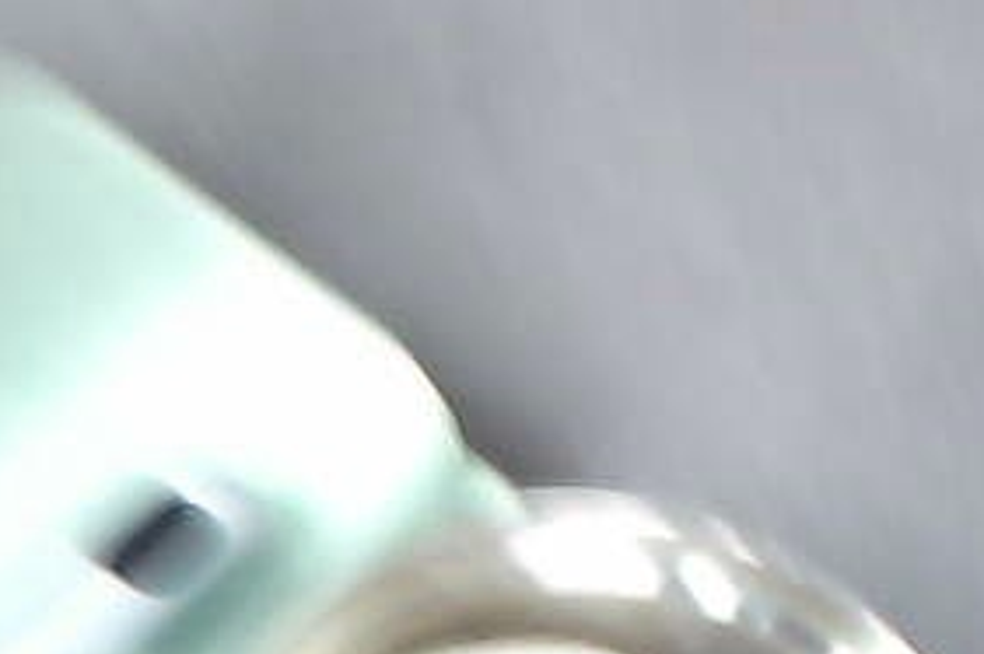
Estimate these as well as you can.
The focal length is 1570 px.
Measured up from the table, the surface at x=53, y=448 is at 9 centimeters.
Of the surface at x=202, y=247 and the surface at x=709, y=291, the surface at x=202, y=247 is higher.
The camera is 42 centimeters above the table.
